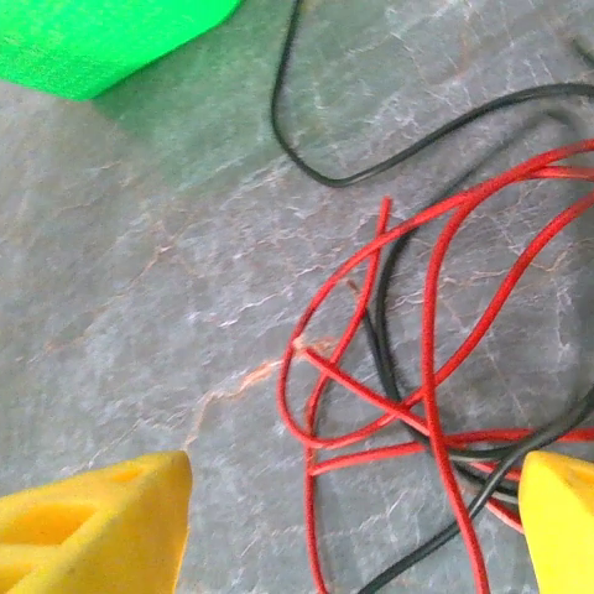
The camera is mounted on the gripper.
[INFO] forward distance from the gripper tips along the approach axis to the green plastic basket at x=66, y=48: 23 centimeters
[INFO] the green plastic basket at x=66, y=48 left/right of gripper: left
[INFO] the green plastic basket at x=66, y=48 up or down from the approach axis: up
